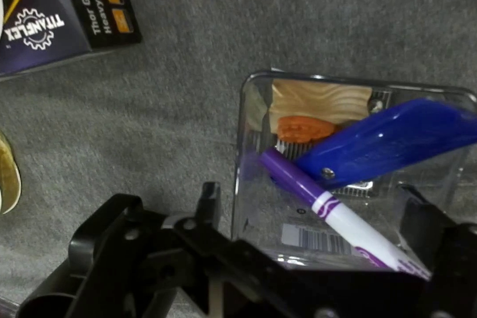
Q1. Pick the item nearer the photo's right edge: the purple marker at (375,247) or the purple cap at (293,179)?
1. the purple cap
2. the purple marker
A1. 2

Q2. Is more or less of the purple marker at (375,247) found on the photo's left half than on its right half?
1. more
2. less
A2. 2

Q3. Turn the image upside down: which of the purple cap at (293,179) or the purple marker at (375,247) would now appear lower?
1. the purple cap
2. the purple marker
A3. 1

